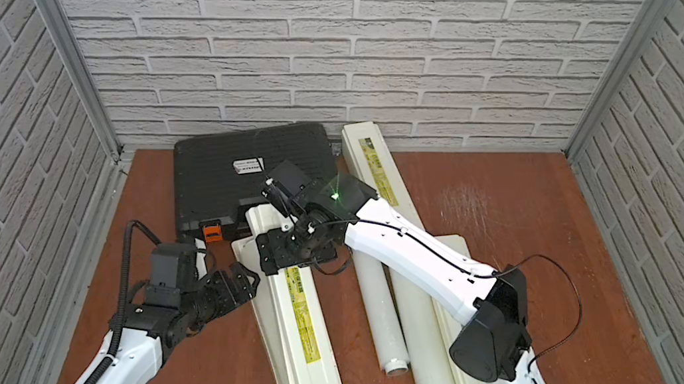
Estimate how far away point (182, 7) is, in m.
0.984
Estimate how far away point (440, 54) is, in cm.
106.6
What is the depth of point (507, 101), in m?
1.169
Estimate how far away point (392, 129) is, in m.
1.223
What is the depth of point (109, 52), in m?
1.055
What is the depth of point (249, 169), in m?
1.089
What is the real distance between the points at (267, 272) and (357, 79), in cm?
56.7
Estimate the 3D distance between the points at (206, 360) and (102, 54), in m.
0.695
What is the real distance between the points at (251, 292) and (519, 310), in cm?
39.7
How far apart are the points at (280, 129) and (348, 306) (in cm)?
48.2
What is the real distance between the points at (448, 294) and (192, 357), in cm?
55.3
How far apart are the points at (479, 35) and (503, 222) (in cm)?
41.8
